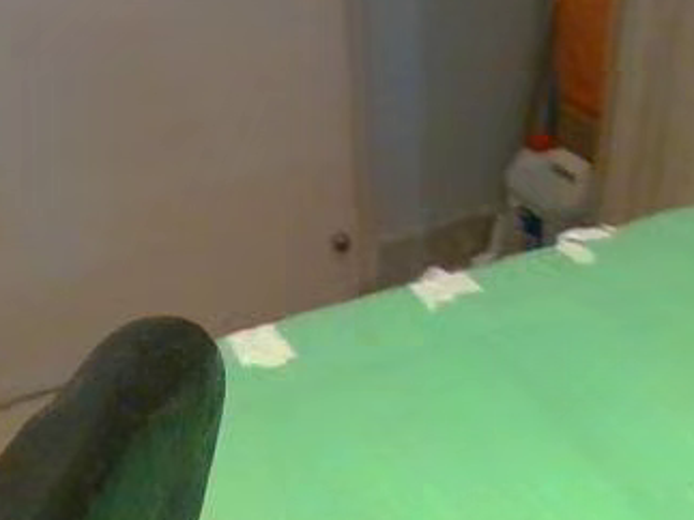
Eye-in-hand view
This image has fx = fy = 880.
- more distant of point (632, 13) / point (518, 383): point (632, 13)
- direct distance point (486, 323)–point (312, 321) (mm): 116
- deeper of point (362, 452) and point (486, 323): point (486, 323)
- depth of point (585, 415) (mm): 479
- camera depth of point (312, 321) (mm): 587
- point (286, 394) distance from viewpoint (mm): 519
